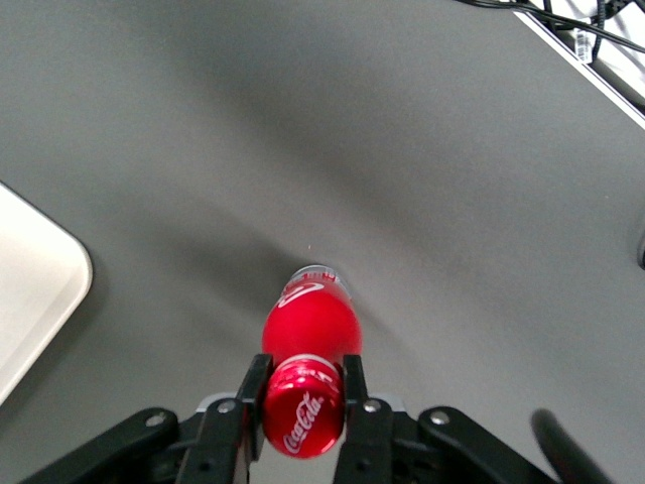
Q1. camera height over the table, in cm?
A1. Approximately 30.3 centimeters.

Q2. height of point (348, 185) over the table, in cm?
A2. Approximately 0.0 centimeters.

